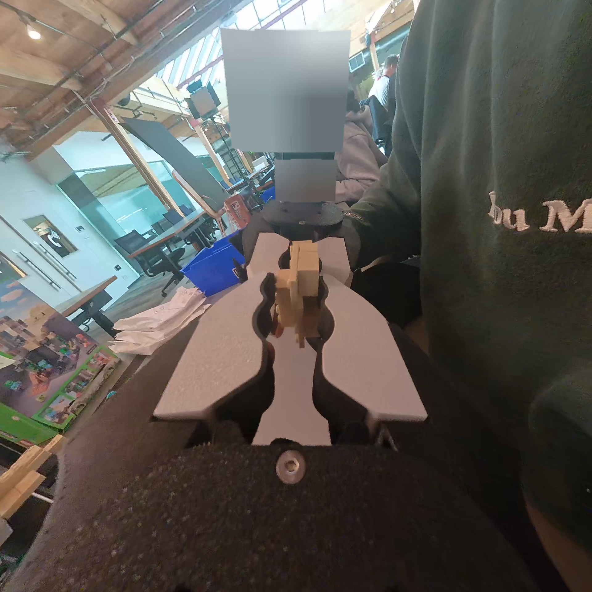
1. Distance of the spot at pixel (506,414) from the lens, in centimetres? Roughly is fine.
Its depth is about 16 cm.
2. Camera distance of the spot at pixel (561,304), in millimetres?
Close to 123 mm.
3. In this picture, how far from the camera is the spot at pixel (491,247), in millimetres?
I'd say 162 mm.
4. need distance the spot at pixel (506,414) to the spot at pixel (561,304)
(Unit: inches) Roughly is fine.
Straight line: 3 in.
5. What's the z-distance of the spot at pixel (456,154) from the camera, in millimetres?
Approximately 196 mm.
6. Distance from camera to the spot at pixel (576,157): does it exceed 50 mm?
yes
